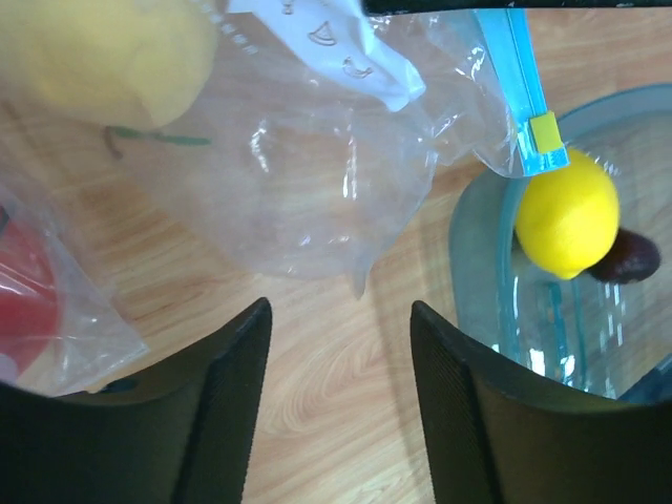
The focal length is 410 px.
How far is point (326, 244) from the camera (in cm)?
23.8
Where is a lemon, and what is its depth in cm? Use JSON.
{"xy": [568, 215], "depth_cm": 25.2}
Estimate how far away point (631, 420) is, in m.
0.041
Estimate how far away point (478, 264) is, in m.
0.296
